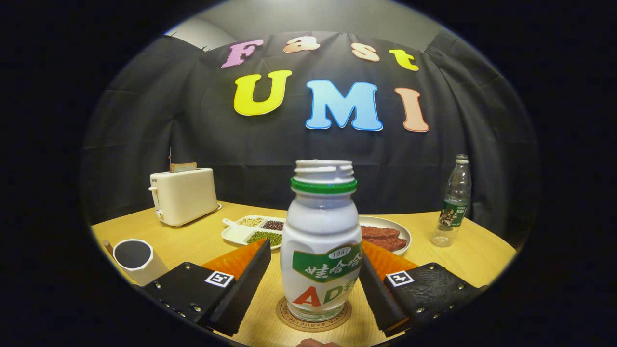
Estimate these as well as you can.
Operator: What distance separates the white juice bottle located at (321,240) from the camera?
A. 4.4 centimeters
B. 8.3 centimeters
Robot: B
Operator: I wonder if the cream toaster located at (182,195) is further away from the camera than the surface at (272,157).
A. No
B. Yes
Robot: A
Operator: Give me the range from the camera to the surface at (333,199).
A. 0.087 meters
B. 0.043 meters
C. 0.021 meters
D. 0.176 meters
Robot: A
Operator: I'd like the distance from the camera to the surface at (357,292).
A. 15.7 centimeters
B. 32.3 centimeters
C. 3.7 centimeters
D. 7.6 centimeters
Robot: A
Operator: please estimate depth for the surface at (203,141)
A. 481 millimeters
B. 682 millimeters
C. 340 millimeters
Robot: B
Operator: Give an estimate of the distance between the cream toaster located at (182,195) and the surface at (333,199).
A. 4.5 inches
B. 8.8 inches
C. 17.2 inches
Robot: C
